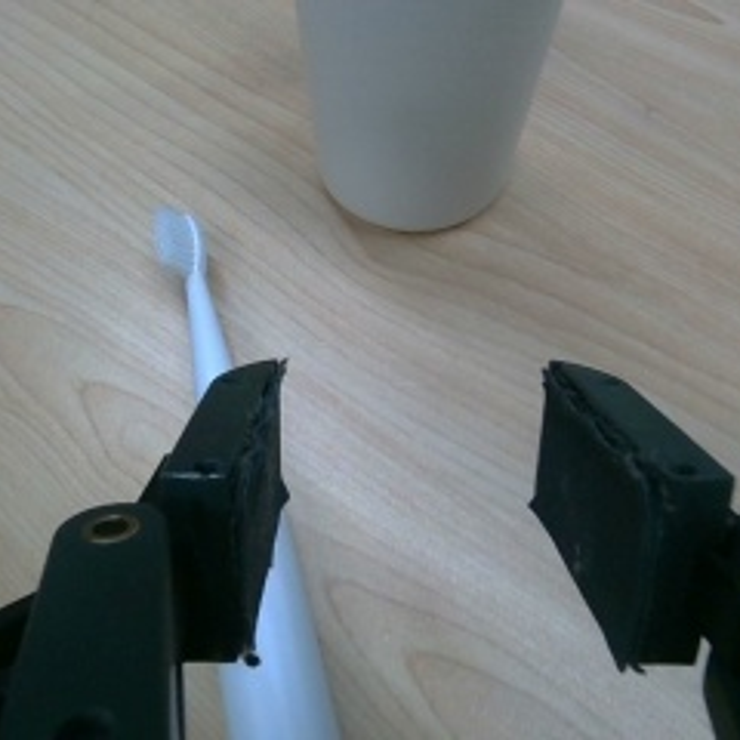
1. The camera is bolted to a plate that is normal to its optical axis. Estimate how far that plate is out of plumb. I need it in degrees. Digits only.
64
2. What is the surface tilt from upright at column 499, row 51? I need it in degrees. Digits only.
6
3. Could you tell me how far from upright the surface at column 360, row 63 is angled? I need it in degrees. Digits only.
3
